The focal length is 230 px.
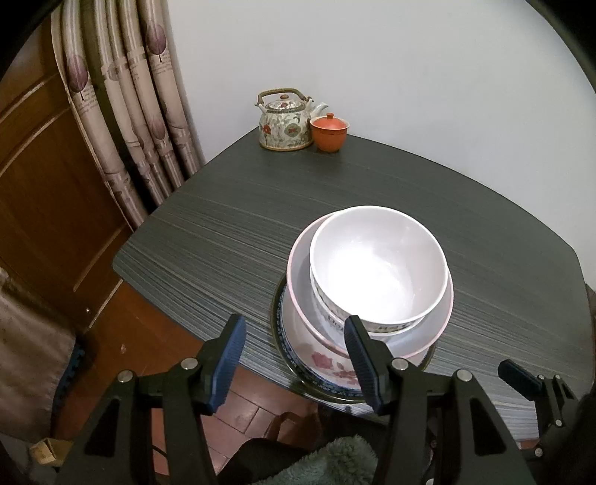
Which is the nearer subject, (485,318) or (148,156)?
(485,318)

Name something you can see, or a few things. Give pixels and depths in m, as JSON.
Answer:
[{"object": "dark desk", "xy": [231, 238], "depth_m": 0.336}, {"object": "floral teapot", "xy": [284, 124], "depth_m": 0.428}, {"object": "orange lidded cup", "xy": [330, 133], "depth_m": 0.419}]

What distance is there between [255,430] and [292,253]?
2.249ft

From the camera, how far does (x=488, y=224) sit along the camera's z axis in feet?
1.122

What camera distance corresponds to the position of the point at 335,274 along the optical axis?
0.639 feet

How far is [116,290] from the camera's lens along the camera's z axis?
87.4 cm

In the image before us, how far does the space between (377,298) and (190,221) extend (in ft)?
1.050

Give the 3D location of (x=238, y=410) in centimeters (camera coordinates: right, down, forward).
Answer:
(-18.4, 50.2, 60.8)

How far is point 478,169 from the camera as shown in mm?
404

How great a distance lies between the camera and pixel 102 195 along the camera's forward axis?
638mm

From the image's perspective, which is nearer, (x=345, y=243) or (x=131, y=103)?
(x=345, y=243)

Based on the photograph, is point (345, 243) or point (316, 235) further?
point (345, 243)

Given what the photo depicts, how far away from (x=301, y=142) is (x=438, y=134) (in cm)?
33.7

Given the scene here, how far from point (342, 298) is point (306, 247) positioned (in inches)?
2.13

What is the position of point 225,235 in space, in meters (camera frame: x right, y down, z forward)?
(-0.107, -0.033, 0.340)

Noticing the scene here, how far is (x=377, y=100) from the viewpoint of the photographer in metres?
0.426

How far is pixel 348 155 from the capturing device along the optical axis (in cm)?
46.4

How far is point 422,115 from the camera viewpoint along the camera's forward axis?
0.396m
